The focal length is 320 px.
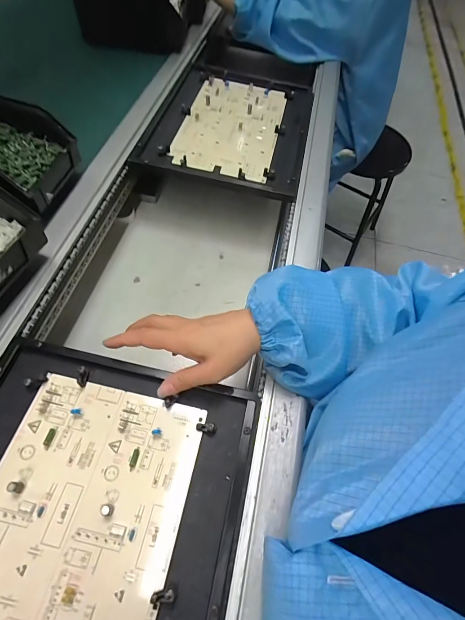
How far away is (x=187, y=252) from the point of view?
1.850ft

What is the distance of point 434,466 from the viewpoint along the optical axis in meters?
0.146

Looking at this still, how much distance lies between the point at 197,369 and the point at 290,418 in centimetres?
11.1

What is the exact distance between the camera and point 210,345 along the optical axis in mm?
314

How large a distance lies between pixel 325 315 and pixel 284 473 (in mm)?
156

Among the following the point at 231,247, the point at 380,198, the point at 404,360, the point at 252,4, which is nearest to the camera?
the point at 404,360

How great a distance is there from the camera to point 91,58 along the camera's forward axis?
27.52 inches

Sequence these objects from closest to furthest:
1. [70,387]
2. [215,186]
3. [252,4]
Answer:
[70,387]
[215,186]
[252,4]

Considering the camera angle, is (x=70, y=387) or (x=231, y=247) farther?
(x=231, y=247)

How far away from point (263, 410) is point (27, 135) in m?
0.475

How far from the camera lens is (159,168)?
50.9 cm

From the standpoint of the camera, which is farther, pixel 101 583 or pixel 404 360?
pixel 101 583

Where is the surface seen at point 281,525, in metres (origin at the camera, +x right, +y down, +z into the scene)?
(0.043, 0.190, 0.287)

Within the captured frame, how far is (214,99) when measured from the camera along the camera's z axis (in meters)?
0.613

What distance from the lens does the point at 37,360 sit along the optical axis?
347 mm

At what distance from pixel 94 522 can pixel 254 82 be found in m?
0.752

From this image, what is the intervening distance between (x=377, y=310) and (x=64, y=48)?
0.858m

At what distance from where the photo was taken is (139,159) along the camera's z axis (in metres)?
0.511

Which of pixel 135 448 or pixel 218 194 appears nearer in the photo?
pixel 135 448

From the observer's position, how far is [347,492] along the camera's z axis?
193 mm

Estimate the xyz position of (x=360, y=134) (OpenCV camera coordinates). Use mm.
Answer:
(359, -494, 904)

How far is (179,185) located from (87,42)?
1.395 feet

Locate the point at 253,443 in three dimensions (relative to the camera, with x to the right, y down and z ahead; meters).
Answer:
(0.021, 0.135, 0.328)
